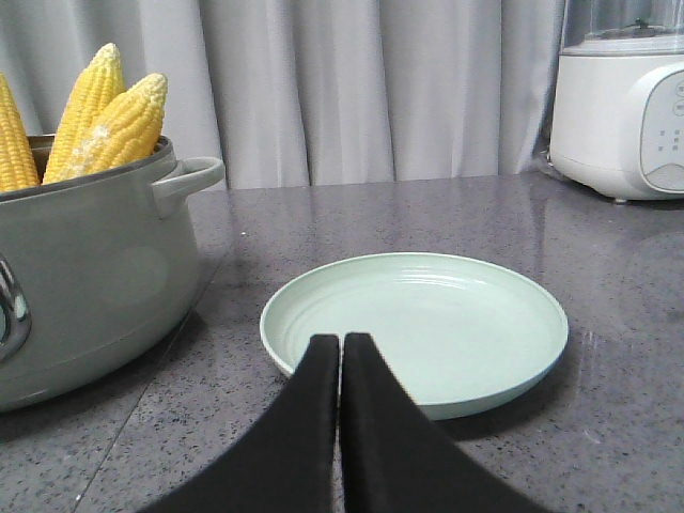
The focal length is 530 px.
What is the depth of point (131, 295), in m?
0.324
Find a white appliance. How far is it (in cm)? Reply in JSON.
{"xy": [618, 107], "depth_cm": 57.2}
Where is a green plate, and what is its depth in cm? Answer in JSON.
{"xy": [466, 331], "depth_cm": 36.0}
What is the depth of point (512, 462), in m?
0.261
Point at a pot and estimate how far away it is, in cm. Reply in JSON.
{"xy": [100, 259], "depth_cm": 30.5}
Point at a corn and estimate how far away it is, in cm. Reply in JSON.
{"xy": [98, 84], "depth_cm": 41.8}
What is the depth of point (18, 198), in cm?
27.3
